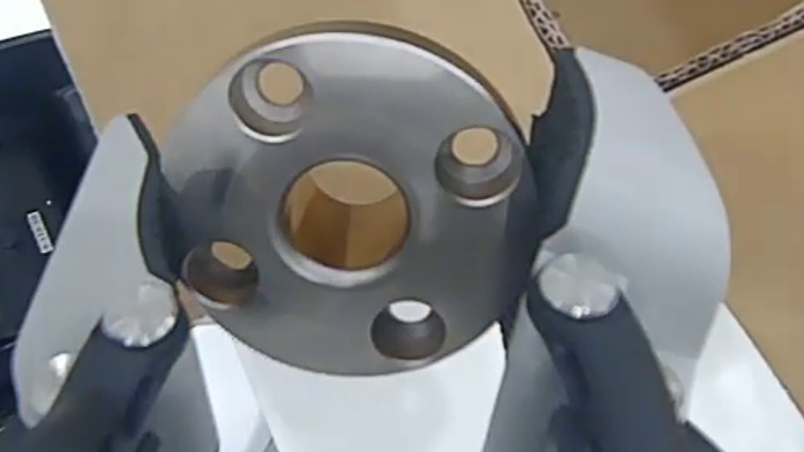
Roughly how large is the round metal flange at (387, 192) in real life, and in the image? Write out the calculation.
Physical span ≈ 5.2 cm
Edge pixels: (185, 230), (528, 167)
Span in pixels = √((528 − 185)² + (230 − 167)²) = 349 px
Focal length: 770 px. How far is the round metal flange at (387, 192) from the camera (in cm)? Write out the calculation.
Distance from the camera = focal length × physical span ÷ span in pixels = 770 × 5.2 ÷ 349 = 11.5 cm
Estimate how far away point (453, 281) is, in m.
0.117
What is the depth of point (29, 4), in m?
0.638
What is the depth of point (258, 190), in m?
0.115
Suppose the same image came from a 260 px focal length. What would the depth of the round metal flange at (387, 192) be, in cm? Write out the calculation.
Distance from the camera = focal length × physical span ÷ span in pixels = 260 × 5.2 ÷ 349 = 3.9 cm
